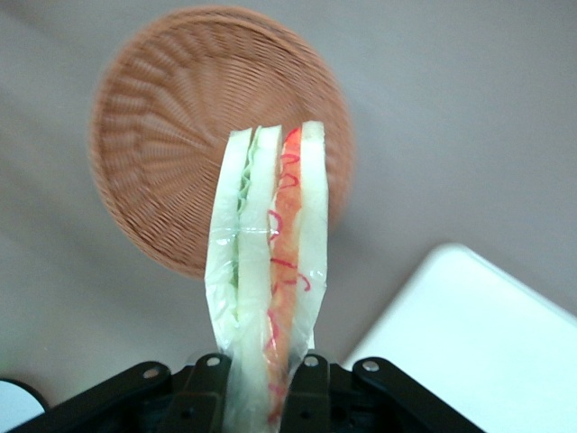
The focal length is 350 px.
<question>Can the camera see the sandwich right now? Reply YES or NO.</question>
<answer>YES</answer>
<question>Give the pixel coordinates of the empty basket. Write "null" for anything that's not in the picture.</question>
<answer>[162, 153]</answer>
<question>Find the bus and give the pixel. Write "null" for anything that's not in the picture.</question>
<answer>null</answer>
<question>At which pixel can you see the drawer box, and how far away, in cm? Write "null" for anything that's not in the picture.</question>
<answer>null</answer>
